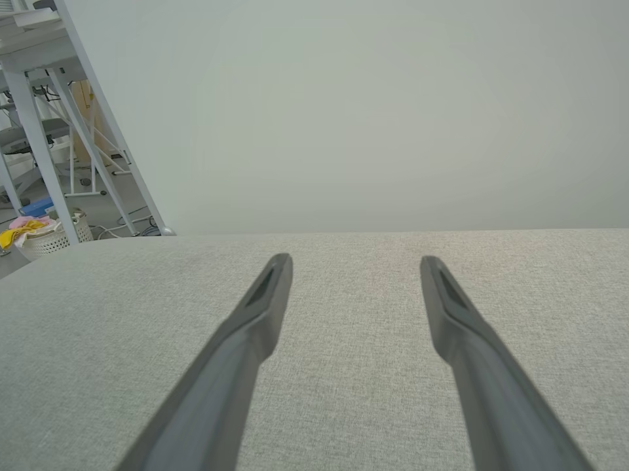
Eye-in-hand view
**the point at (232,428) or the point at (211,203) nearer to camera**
The point at (232,428) is closer to the camera.

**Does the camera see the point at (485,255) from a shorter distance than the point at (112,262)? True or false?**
True

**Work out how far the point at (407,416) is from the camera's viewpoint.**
I'd say 20.7 centimeters.

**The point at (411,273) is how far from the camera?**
Roughly 33.6 centimeters from the viewpoint.

